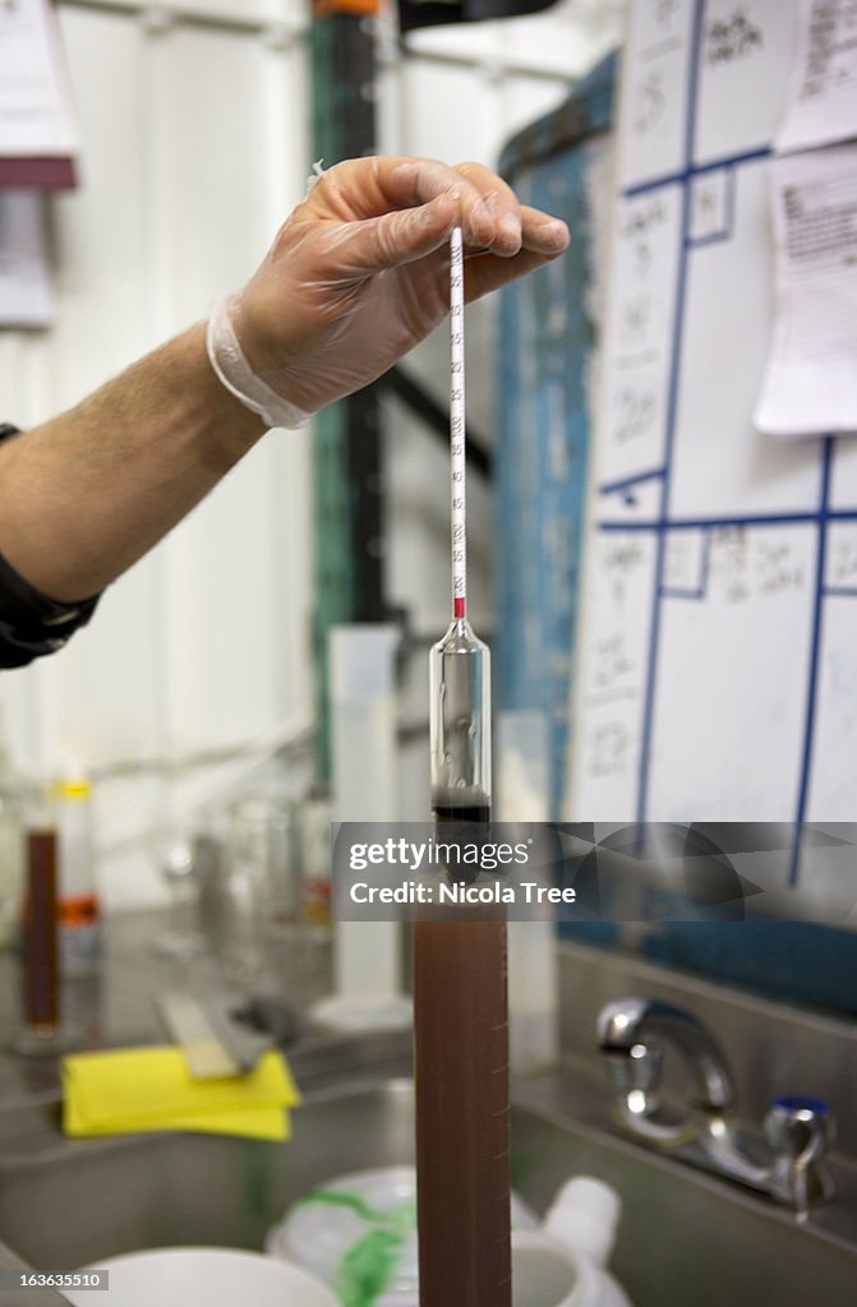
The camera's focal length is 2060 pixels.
the chrome faucet observed depth:
117 centimetres
the glass bulb of hydrometer observed depth:
83 centimetres
the latex glove observed depth:
95 centimetres
the point at (x=19, y=285) observed depth:
172 centimetres
the point at (x=41, y=869) observed depth:
142 centimetres
the point at (x=841, y=54) observed depth:
124 centimetres
distance camera to the point at (x=47, y=1011):
144 centimetres
